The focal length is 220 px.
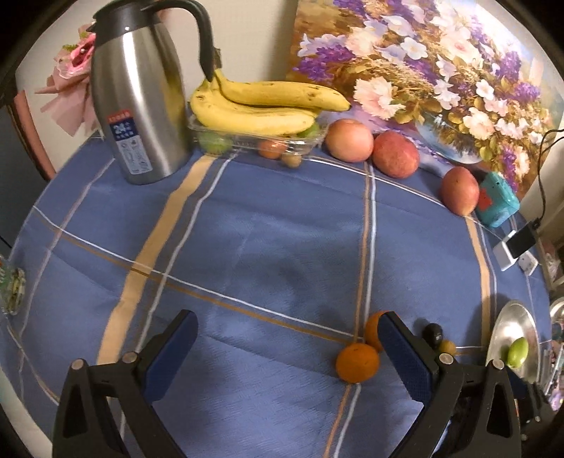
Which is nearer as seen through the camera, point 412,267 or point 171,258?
point 171,258

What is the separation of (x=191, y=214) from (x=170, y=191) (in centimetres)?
5.7

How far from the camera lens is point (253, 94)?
0.233 m

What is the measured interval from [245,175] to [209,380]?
23.6cm

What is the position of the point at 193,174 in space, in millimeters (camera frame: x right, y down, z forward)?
(-124, -99, 261)

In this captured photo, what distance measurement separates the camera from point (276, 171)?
273 mm

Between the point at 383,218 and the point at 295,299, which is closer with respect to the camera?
the point at 295,299

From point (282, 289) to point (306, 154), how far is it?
0.205 meters

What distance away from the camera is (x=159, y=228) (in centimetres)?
21.6

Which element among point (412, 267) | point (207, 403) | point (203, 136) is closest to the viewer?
point (207, 403)

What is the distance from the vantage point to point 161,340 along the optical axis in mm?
75

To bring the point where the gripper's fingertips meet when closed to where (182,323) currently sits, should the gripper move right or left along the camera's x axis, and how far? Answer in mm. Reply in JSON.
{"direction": "left", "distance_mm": 49}

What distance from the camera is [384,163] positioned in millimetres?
283

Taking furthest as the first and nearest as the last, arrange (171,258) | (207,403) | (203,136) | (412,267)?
(203,136) → (412,267) → (171,258) → (207,403)

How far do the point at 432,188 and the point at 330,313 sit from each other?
0.955 feet

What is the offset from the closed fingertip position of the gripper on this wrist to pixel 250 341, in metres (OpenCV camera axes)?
(-0.030, 0.045, 0.041)

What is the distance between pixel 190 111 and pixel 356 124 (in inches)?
9.36

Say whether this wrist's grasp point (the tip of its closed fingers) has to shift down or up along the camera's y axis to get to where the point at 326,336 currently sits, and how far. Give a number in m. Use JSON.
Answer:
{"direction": "down", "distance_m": 0.045}

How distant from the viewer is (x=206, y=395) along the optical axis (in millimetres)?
143

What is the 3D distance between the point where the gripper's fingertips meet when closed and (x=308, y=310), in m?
0.067

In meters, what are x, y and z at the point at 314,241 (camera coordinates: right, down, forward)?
(0.031, -0.006, 0.226)

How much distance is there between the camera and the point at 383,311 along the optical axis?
0.182 m

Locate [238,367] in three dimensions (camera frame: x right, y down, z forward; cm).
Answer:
(-3.9, 10.1, 15.9)

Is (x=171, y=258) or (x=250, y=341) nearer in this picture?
(x=250, y=341)

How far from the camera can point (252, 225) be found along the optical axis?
0.749 feet

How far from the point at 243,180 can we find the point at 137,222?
0.471 ft

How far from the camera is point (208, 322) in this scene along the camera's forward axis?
6.90 inches
